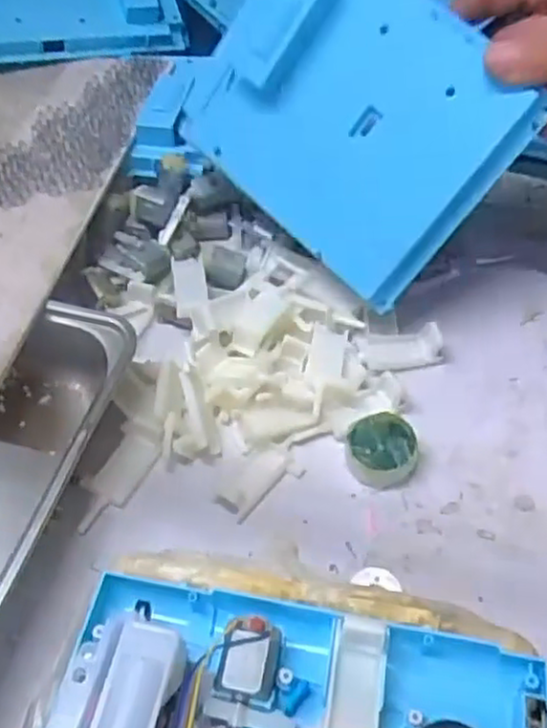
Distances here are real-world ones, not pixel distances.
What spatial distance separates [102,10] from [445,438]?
39.0 cm

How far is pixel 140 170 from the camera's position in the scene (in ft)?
1.47

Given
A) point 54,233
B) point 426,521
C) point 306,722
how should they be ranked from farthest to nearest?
1. point 54,233
2. point 426,521
3. point 306,722

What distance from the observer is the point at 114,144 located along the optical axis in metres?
0.43

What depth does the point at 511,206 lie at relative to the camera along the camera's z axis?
441 mm

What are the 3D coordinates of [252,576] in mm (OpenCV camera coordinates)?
(-8, 81, 275)

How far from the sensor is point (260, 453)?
13.72 inches

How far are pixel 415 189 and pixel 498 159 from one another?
0.04 meters

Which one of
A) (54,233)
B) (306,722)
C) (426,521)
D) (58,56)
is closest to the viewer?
(306,722)

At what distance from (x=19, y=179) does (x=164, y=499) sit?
20.9cm

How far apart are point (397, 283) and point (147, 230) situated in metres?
0.16

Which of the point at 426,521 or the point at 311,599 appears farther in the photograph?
the point at 426,521

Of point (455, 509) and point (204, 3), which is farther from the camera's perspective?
point (204, 3)

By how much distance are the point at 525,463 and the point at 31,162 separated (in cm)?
31.8

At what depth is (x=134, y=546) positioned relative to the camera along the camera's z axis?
1.061 ft

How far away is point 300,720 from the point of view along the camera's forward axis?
25.1 centimetres

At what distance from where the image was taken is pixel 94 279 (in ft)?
1.31

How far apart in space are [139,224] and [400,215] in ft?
0.55

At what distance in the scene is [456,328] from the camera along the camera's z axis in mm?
400

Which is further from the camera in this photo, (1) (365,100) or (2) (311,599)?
(1) (365,100)

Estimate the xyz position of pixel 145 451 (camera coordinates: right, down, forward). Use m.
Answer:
(-0.063, 0.043, 0.350)

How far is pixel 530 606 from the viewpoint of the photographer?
304mm

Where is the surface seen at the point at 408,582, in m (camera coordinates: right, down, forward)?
(0.058, 0.094, 0.315)
